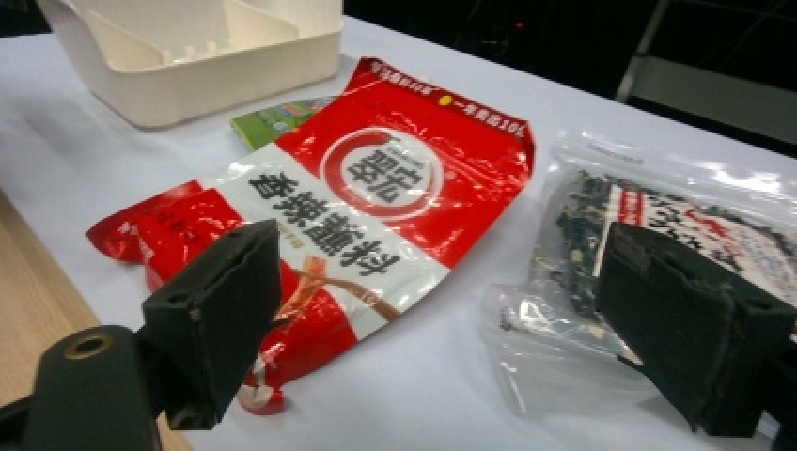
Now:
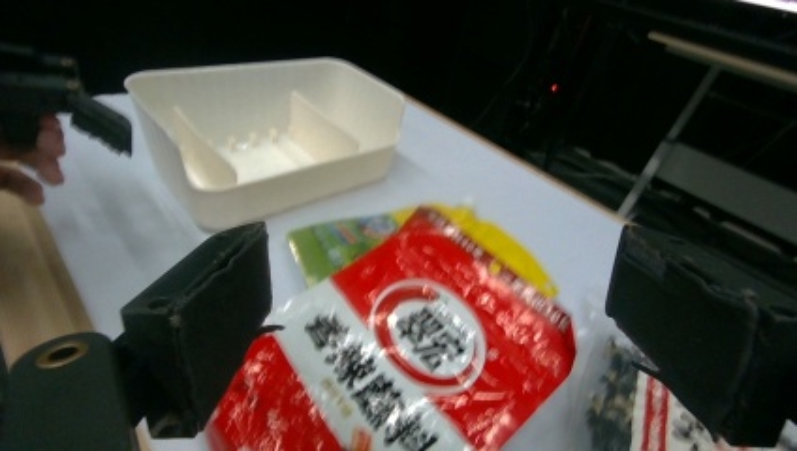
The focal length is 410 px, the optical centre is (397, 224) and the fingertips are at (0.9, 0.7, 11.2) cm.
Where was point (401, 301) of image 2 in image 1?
[352, 149]
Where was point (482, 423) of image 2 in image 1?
[443, 238]
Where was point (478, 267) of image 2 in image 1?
[429, 104]
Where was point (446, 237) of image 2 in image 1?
[393, 84]
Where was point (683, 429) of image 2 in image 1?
[660, 221]
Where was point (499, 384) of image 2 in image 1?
[458, 199]
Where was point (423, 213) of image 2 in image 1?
[367, 64]
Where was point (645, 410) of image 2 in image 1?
[619, 211]
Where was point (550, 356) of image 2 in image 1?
[510, 163]
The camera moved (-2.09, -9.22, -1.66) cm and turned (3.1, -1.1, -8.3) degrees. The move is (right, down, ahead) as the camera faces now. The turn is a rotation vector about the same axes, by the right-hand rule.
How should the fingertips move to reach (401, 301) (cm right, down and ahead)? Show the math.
Same point in image 1: (352, 149)
Lens distortion: small
Without the rotation = (352, 149) rotated by (-3.1, 1.1, 8.3) degrees = (370, 167)
Shift in y = 167 − 301 = -134 px
Pixels from centre = 167 − 224 = -57 px
Depth = (focal length × move down − pixels from centre × move ahead) ÷ shift = (410 × (-9.22) − (-57) × (-1.66)) ÷ (-134) = (-3780.2 − 94.62) ÷ (-134) = -3874.82 ÷ (-134) = 28.9 cm
Right of the camera = (x − centre x) × depth ÷ focal length = (401 − 397) × 28.9 ÷ 410 = 0.3 cm
Down from the camera = (y − centre y) × depth ÷ focal length = (301 − 224) × 28.9 ÷ 410 = 5.4 cm
Offset = (right, down, depth) − fingertips = (0.3, 5.4, 28.9) − (0.9, 0.7, 11.2) = (-0.6, 4.7, 17.7) cm
If I closed now, would that point be between the fingertips? no
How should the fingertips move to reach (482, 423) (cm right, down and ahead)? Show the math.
Same point in image 1: (443, 238)
Lens distortion: small
Without the rotation = (443, 238) rotated by (-3.1, 1.1, 8.3) degrees = (447, 267)
Shift in y = 267 − 423 = -156 px
Pixels from centre = 267 − 224 = 43 px
Depth = (focal length × move down − pixels from centre × move ahead) ÷ shift = (410 × (-9.22) − 43 × (-1.66)) ÷ (-156) = (-3780.2 − (-71.38)) ÷ (-156) = -3708.82 ÷ (-156) = 23.8 cm
Right of the camera ≈ 4.9 cm
Down from the camera ≈ 11.7 cm
Offset = (right, down, depth) − fingertips = (4.9, 11.7, 23.8) − (0.9, 0.7, 11.2) = (4.0, 11.0, 12.6) cm
If I closed now, would that point be between the fingertips? no
